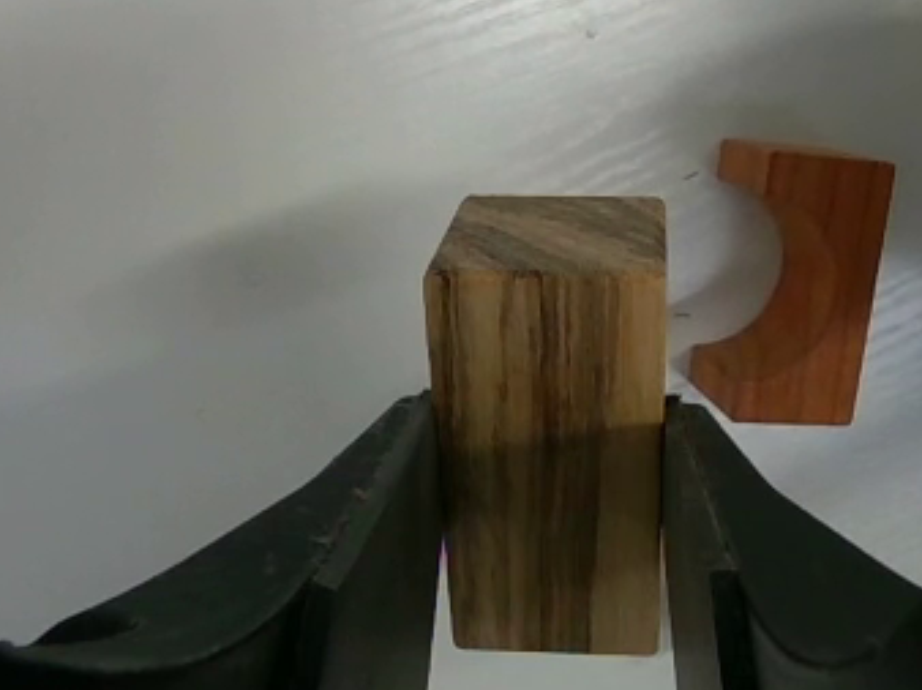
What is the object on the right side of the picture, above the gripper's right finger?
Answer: a reddish-brown arch-shaped wooden block
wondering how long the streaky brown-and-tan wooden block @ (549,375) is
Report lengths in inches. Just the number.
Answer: 2.5
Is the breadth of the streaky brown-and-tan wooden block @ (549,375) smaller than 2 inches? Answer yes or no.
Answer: Yes.
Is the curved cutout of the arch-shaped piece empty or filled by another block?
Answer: The curved cutout is empty.
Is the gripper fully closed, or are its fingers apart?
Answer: Its fingers are apart, closed around a wooden block.
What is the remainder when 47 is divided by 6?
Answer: 5
